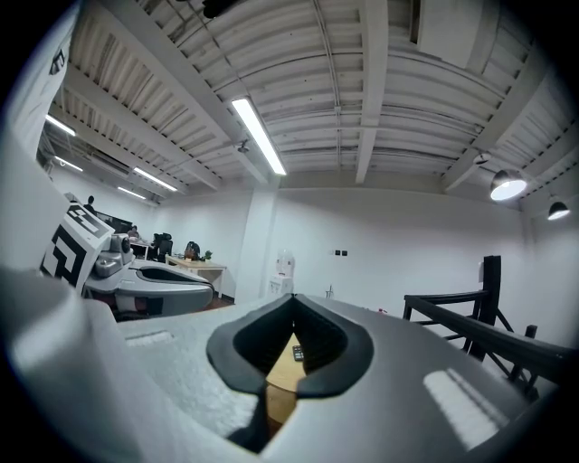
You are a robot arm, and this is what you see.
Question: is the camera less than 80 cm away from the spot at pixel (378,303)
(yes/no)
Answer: no

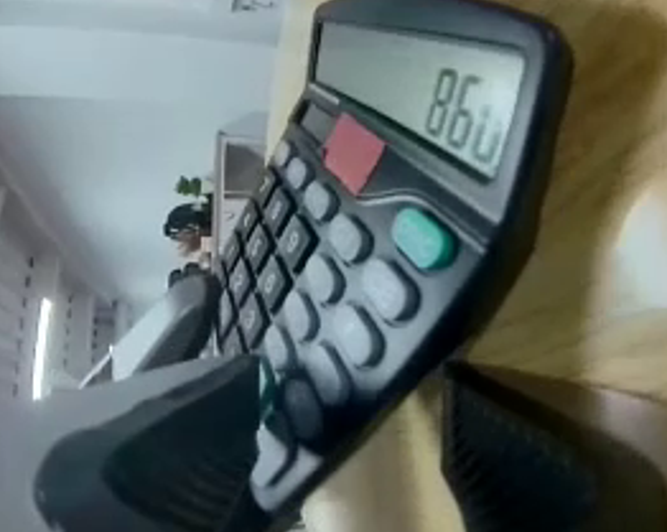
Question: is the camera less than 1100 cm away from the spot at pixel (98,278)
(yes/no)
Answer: yes

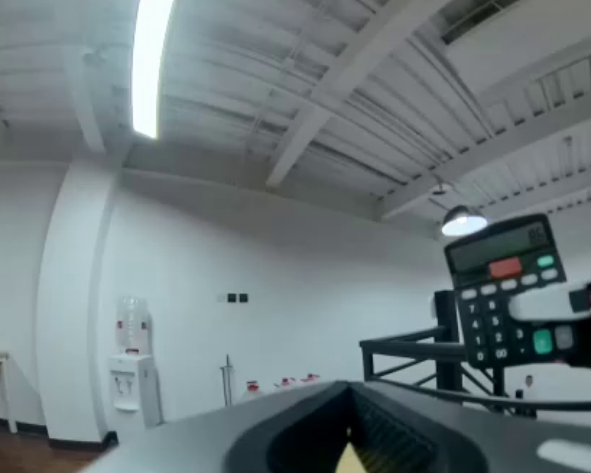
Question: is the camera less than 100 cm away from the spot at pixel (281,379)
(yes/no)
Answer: no

